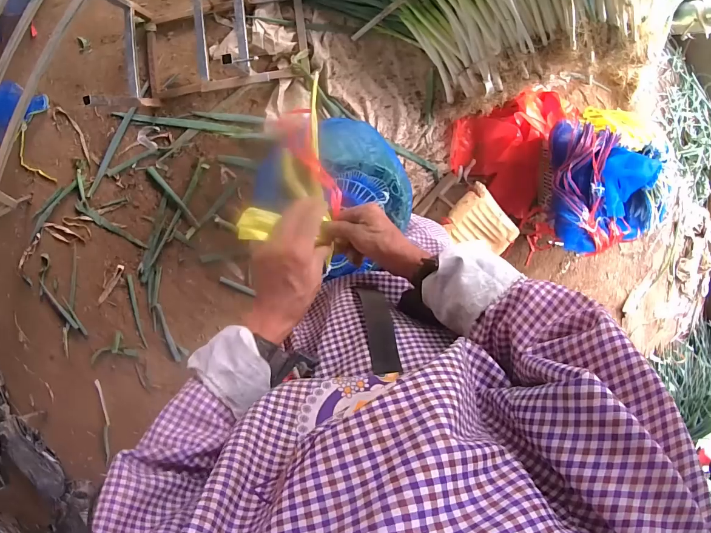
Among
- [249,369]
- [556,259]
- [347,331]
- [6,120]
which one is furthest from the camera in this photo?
[556,259]

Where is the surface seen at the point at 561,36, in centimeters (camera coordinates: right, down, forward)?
(63.1, -66.0, 82.0)

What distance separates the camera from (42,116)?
39.10 inches

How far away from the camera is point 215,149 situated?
3.872 feet

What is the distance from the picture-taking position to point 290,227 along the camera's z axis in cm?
42.1

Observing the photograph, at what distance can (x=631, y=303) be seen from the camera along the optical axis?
74.15 inches

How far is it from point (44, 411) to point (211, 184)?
1.91 meters

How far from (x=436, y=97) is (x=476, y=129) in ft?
0.63

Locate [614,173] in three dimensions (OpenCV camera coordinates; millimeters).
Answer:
(961, -325, 1092)

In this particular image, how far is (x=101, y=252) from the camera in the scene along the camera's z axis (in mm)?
1263

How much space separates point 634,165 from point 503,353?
121.3cm

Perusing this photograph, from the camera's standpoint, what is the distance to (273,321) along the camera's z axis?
15.80 inches

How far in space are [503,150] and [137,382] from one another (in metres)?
1.89

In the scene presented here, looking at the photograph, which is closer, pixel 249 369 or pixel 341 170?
pixel 249 369

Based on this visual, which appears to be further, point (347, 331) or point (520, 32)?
point (520, 32)

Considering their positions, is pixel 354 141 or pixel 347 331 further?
pixel 354 141

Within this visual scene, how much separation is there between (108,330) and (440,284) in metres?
1.58

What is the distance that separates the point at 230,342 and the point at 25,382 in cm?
222.7

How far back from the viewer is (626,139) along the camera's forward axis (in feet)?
3.52

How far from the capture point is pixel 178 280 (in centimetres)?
135.8

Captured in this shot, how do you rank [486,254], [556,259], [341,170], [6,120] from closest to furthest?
[486,254], [341,170], [6,120], [556,259]

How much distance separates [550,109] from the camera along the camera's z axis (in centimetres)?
125.3

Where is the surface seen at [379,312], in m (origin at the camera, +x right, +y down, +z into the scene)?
(0.029, 0.053, 0.437)
